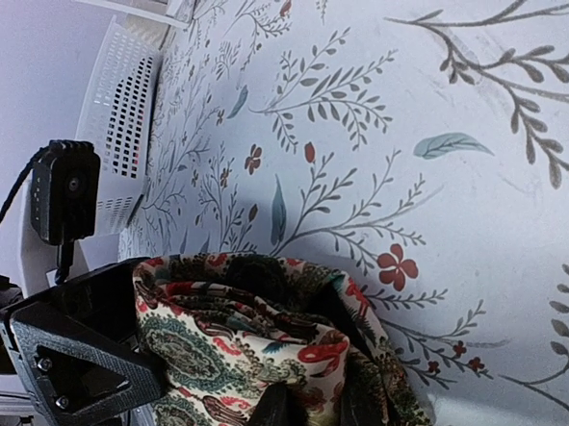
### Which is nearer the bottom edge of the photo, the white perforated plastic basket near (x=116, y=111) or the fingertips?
the fingertips

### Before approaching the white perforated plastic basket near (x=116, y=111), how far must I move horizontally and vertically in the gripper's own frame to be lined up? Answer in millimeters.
left by 262 millimeters, then up by 73 millimeters

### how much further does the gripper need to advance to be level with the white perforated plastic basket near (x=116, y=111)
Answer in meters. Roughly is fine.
approx. 0.34 meters

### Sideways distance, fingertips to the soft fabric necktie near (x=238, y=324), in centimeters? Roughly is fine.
left by 2 centimeters

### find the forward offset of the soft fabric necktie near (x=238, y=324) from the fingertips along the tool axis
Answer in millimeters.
approx. 8 millimeters

